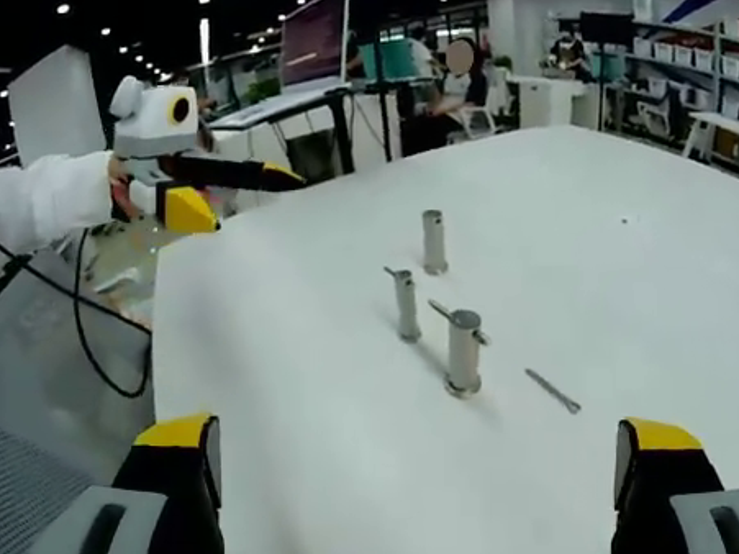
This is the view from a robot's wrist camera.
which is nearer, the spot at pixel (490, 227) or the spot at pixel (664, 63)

the spot at pixel (490, 227)

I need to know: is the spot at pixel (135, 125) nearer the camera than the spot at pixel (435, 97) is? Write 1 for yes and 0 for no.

1

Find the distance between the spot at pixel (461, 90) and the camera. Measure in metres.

about 2.38 meters

